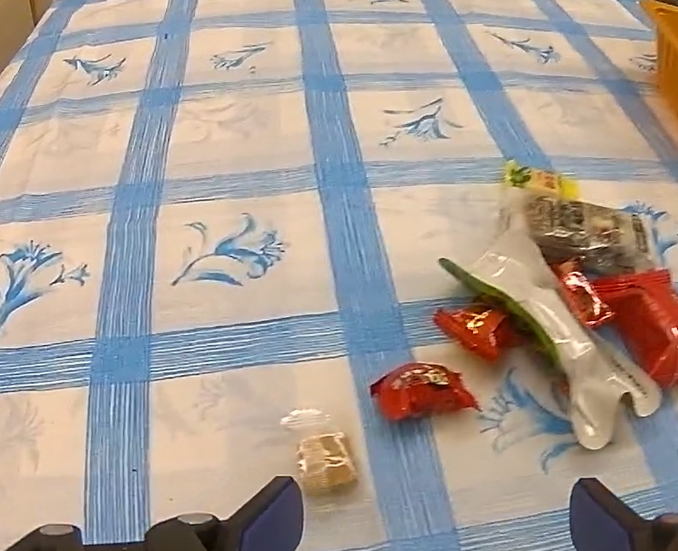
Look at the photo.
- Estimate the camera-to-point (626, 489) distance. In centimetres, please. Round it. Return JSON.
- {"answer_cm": 24}
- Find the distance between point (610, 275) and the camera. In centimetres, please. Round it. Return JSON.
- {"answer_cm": 31}
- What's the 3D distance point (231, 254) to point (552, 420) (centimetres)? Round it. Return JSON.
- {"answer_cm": 18}
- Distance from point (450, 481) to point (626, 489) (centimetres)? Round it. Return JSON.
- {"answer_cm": 8}
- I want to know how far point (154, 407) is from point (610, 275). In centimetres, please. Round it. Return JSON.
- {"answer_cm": 23}
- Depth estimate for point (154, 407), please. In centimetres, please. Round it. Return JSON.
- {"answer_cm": 26}
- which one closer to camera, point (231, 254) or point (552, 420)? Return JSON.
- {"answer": "point (552, 420)"}
